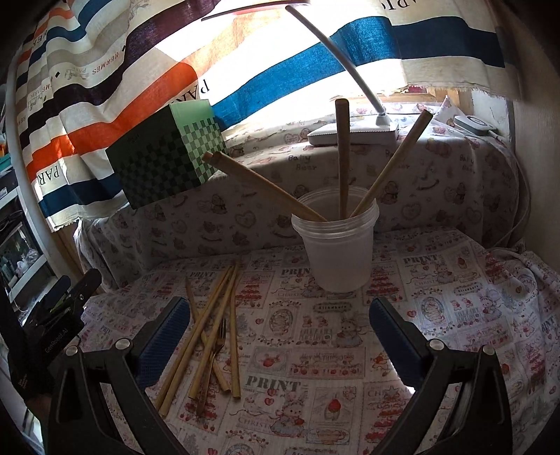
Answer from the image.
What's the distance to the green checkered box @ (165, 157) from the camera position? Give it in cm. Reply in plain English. 27.1 centimetres, roughly.
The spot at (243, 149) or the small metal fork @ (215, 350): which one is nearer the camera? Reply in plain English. The small metal fork @ (215, 350), I think.
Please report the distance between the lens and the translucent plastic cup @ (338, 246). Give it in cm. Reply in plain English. Roughly 20.7 centimetres from the viewpoint.
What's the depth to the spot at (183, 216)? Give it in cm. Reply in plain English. 35.4 centimetres.
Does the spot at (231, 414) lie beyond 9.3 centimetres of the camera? yes
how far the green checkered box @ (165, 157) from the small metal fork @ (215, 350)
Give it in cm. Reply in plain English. They're about 27.3 centimetres apart.
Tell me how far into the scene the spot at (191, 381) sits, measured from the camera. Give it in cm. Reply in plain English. 18.5 centimetres.
